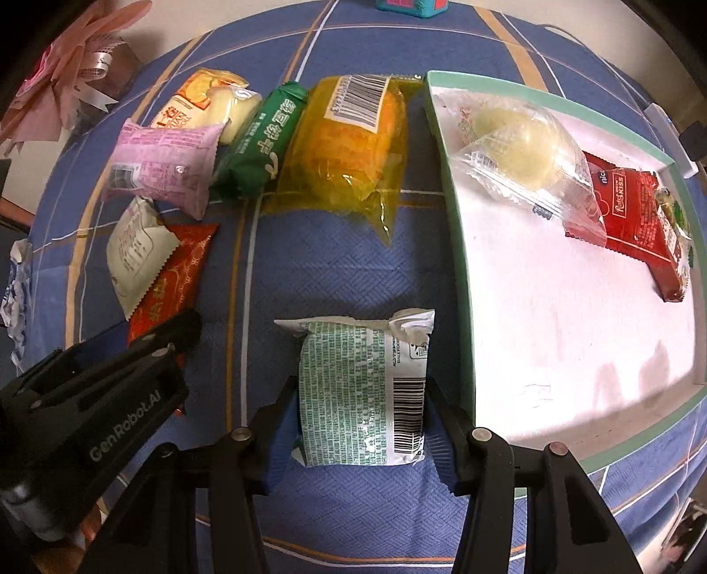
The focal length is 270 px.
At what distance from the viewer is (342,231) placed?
13.4 cm

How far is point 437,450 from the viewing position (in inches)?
3.24

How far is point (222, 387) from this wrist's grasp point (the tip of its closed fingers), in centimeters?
7.4

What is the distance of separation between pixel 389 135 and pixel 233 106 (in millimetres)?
110

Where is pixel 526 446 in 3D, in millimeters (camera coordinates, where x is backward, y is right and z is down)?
(-112, 90, 73)

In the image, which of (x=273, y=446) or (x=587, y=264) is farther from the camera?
(x=587, y=264)

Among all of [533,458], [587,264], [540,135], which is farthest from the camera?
[587,264]

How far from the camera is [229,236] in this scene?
0.460ft

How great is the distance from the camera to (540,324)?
0.389ft

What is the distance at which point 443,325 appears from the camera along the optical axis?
4.91 inches

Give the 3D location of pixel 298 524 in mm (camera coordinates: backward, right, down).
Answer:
(-116, -34, 122)

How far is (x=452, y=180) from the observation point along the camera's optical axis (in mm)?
102

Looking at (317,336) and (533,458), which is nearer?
(533,458)

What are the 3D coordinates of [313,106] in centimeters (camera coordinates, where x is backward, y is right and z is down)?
(-10.1, -2.2, -9.7)

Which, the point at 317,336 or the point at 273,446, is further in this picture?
the point at 317,336

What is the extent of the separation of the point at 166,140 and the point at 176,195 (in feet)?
0.123

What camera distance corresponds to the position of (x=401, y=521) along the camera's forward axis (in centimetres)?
11.2

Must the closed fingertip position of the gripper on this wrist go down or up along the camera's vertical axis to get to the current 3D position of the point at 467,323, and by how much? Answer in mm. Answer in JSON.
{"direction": "up", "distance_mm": 31}

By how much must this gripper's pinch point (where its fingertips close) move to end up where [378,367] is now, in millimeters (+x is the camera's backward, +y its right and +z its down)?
(29, 6, -15)

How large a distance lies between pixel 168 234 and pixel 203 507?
6.81 inches

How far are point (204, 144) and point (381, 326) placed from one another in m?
0.144

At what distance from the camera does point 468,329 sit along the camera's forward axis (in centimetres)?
10.4

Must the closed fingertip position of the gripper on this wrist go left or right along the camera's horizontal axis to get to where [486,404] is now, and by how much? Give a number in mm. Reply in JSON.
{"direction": "right", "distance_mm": 61}

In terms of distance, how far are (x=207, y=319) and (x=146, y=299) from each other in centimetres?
5.0

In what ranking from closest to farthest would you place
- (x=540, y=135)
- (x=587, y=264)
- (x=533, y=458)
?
(x=533, y=458)
(x=540, y=135)
(x=587, y=264)

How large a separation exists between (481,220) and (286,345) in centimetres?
12.0

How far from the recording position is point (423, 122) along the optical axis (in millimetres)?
138
